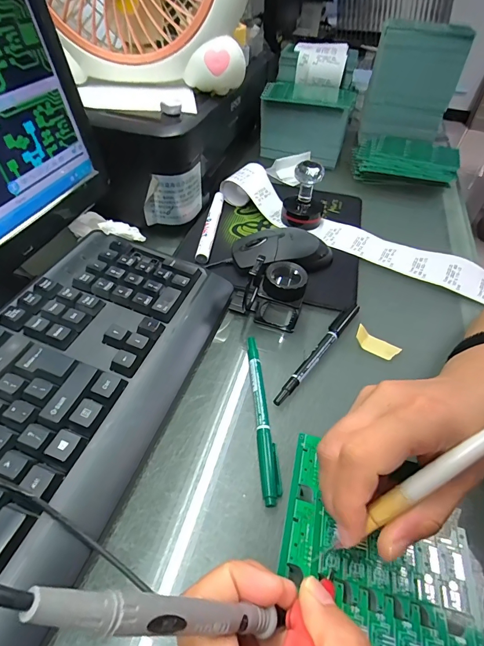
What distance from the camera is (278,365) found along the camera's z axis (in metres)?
0.316

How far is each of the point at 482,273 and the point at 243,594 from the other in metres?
0.411

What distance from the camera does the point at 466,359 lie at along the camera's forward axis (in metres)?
0.252

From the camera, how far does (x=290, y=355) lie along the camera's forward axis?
32.4 cm

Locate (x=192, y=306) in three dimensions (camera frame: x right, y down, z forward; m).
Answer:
(-0.047, -0.015, 0.332)

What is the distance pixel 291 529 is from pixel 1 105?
351 millimetres

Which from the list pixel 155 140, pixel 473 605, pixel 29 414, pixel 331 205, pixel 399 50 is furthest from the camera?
pixel 399 50

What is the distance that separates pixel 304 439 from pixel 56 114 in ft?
1.096

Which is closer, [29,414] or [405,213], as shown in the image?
[29,414]

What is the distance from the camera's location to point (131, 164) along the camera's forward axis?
37.8 centimetres

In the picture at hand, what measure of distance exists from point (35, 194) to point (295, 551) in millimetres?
329

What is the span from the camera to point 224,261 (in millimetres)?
402

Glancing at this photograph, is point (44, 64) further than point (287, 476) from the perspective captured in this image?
Yes

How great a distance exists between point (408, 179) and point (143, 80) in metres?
0.404

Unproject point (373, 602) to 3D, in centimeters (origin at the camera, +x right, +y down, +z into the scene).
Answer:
(6.9, 14.6, 18.8)

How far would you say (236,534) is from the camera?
0.736 feet

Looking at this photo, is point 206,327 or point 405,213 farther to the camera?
point 405,213

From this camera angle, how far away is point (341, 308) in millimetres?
364

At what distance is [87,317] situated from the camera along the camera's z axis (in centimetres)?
29.4

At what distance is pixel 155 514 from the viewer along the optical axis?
0.230m

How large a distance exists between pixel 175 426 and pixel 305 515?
0.367 ft

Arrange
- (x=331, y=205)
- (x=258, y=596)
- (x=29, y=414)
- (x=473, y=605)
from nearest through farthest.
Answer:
(x=258, y=596) < (x=473, y=605) < (x=29, y=414) < (x=331, y=205)

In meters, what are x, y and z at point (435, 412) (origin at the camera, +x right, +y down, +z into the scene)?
(0.096, 0.044, 0.177)
